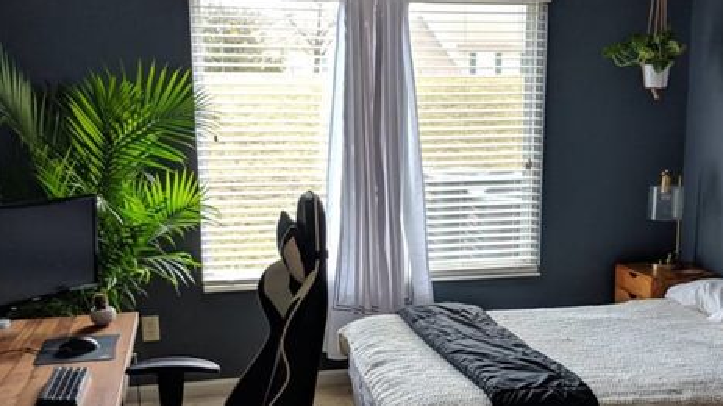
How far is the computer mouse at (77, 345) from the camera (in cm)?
319.1
